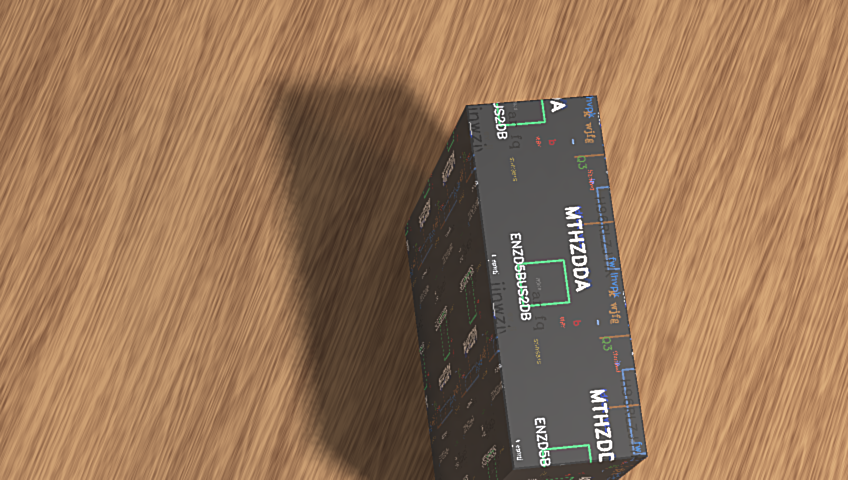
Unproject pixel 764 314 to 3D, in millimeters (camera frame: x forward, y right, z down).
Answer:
(1370, 180, 39)

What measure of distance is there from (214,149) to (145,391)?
0.437 feet

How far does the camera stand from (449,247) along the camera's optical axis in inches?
48.13

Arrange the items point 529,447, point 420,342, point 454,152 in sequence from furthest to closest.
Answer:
1. point 420,342
2. point 454,152
3. point 529,447

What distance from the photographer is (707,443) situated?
4.425 ft

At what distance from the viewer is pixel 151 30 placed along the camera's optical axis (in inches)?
53.71

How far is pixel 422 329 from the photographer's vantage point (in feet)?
4.343

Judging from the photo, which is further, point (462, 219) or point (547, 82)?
point (547, 82)

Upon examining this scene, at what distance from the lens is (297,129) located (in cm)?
136.1

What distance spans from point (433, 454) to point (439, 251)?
0.125 m

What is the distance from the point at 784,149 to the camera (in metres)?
1.395

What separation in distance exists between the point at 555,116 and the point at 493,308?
0.305ft

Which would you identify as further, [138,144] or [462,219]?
[138,144]

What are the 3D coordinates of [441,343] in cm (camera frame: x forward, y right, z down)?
(126.8, 0.9, 5.1)

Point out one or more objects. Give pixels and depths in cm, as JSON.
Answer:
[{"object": "box", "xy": [524, 300], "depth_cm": 112.9}]

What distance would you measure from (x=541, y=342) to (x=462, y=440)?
122mm

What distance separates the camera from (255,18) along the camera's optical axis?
137.4 centimetres

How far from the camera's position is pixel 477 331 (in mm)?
1167
